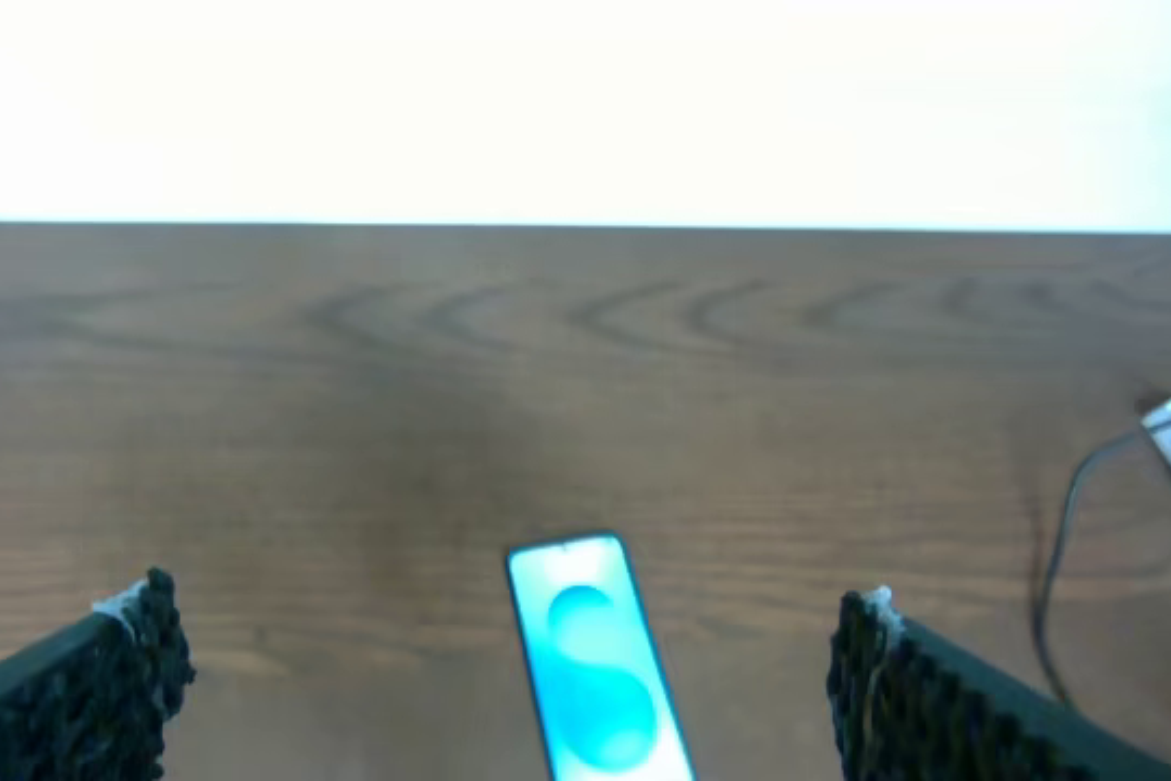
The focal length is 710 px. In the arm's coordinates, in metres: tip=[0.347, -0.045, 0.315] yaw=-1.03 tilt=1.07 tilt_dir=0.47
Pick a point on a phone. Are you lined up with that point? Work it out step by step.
Phone: pixel (612, 736)
Spot straight below the gripper: below the picture
Gap right in the picture ≈ 0.092 m
Gap up in the picture ≈ 0.038 m
Picture right, in the arm's axes = (cos(yaw), sin(yaw)) = (cos(-1.03), sin(-1.03)) = (0.515, -0.857)
Picture up, in the arm's axes = (-sin(yaw), cos(yaw)) = (0.857, 0.515)
Move = gap right × picture right + gap up × picture up = 0.092 × (0.515, -0.857) + 0.038 × (0.857, 0.515) = (0.080, -0.059) m
Target = tip + move = (0.347, -0.045) + (0.080, -0.059) = (0.427, -0.104) m
Length of the move = √(0.080² + (-0.059)²) = 0.099 m
Lined up (within 0.02 m)? 0.099 ≥ 0.02, so no
